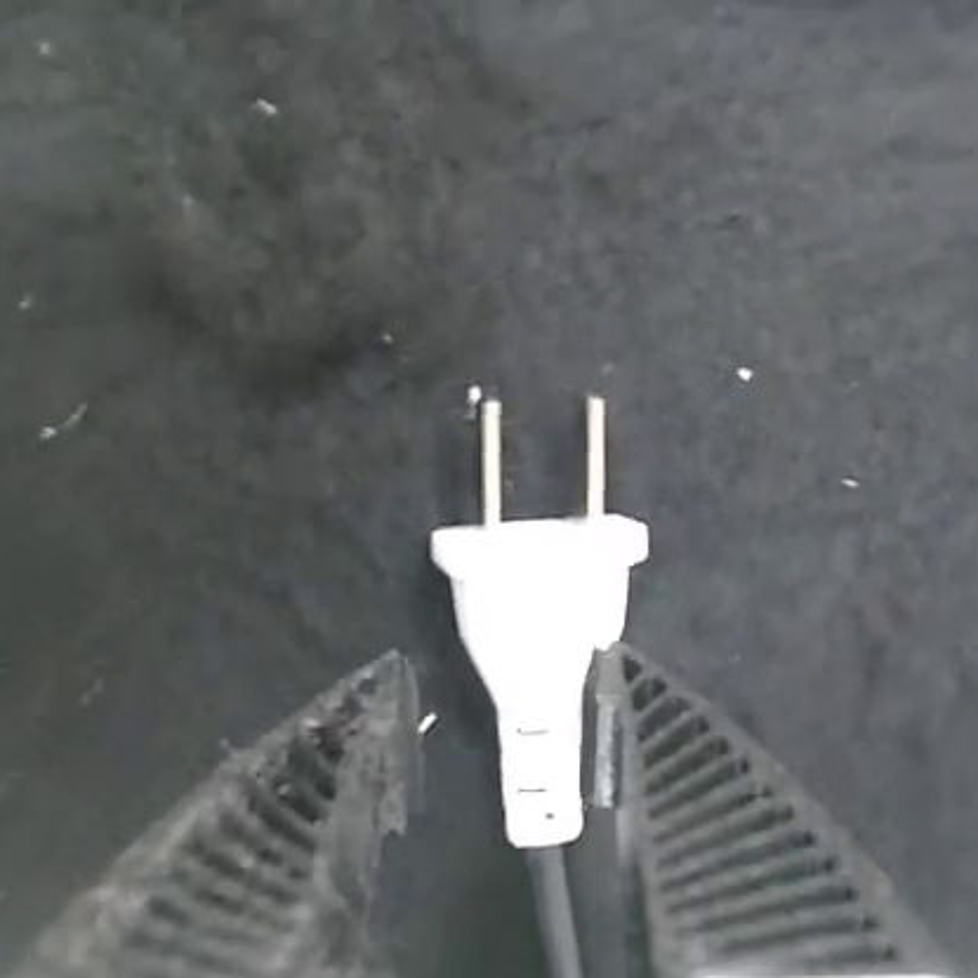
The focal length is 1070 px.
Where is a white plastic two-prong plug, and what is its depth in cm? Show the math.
Position in the image: (538, 583)
Opposite edges: (464, 638), (627, 594)
Size in the image = sqrt((627 - 464)^2 + (638 - 594)^2) = 169 px
Physical size: about 2.0 cm
Depth = focal length * physical size / size in the image = 1070 * 2.0 / 169 = 12.7 cm
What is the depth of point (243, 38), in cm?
12.5
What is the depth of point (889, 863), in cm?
14.1
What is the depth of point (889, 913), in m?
0.088
